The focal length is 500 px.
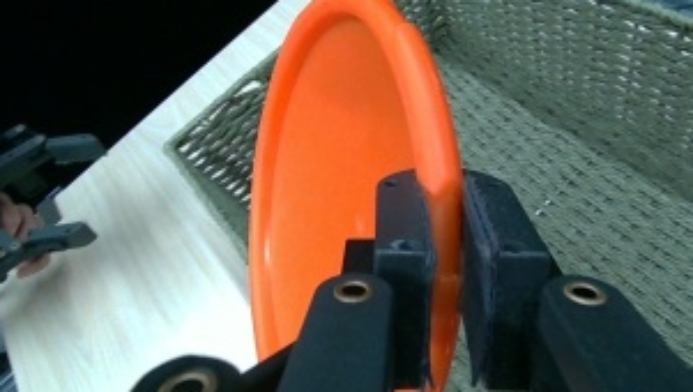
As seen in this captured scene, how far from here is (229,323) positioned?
1.381 ft

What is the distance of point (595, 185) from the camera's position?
34.3cm

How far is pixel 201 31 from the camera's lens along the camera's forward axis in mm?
924

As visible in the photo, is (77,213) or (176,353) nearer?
(176,353)

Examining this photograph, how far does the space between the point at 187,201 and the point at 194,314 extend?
0.121 metres

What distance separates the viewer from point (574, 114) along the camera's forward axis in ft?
1.226

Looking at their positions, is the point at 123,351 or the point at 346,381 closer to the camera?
the point at 346,381

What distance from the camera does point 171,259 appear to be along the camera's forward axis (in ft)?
1.580

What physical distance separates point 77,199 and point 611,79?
55.0 cm

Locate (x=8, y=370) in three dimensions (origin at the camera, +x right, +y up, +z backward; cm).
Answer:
(-93.4, -48.0, -148.9)

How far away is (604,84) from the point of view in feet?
1.106

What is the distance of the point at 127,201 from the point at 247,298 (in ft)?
0.678

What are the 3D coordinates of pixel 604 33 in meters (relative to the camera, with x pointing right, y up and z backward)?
(0.164, 0.103, -0.301)

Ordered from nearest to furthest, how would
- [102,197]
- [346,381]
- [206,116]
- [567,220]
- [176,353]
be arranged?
[346,381]
[567,220]
[206,116]
[176,353]
[102,197]

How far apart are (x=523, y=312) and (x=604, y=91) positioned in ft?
1.076

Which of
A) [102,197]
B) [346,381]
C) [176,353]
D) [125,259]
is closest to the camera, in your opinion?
[346,381]

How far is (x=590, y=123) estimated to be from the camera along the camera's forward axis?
36.5cm

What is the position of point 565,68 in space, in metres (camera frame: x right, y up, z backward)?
(0.165, 0.096, -0.361)

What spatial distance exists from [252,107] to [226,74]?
22.0 centimetres

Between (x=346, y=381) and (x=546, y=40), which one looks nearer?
(x=346, y=381)

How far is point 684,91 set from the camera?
0.921ft

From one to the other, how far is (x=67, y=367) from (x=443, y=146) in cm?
48.6

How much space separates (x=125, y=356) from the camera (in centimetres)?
44.9
